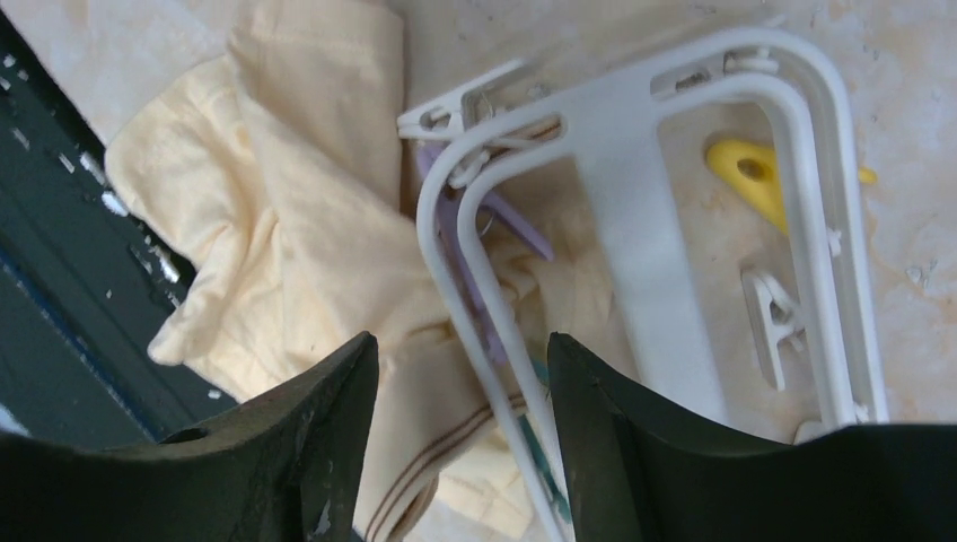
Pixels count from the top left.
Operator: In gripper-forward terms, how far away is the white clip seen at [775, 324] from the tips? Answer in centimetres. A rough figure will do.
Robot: around 3 cm
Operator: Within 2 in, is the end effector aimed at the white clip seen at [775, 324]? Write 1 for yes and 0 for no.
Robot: 0
